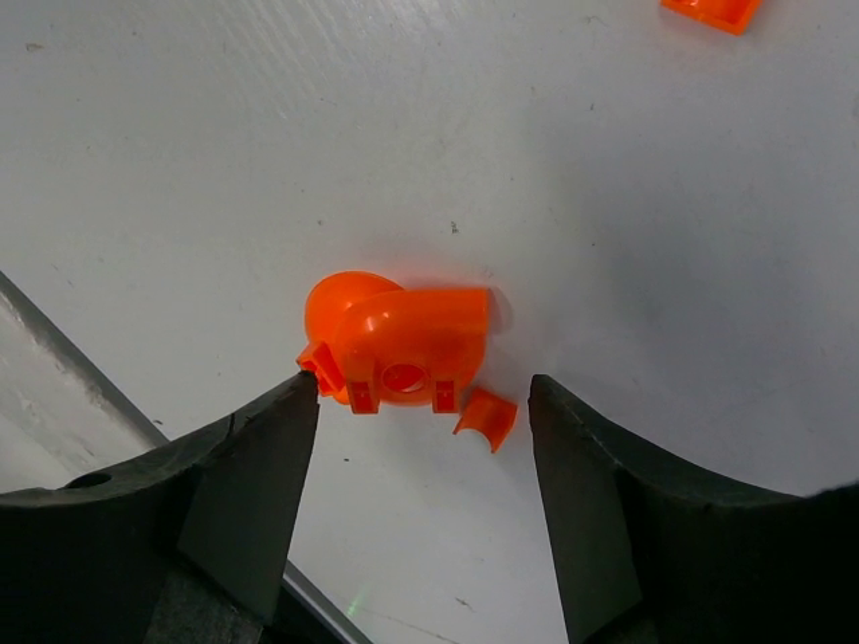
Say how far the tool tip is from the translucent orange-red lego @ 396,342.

1.4 cm.

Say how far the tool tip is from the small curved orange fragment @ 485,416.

3.4 cm.

